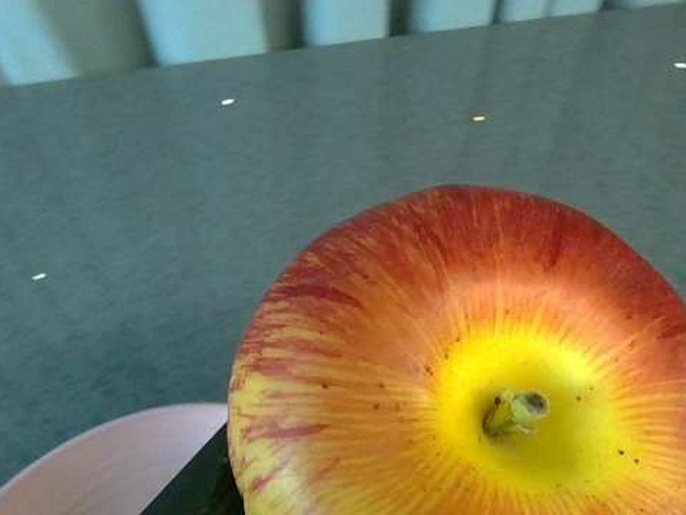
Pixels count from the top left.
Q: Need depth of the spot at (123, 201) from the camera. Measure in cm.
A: 38.8 centimetres
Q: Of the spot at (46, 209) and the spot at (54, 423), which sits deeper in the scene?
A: The spot at (46, 209)
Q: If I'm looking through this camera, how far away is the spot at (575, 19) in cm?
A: 56.0 centimetres
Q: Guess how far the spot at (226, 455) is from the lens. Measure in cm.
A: 7.9 centimetres
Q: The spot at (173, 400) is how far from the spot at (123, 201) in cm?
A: 15.4 centimetres
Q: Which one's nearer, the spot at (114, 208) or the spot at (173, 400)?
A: The spot at (173, 400)
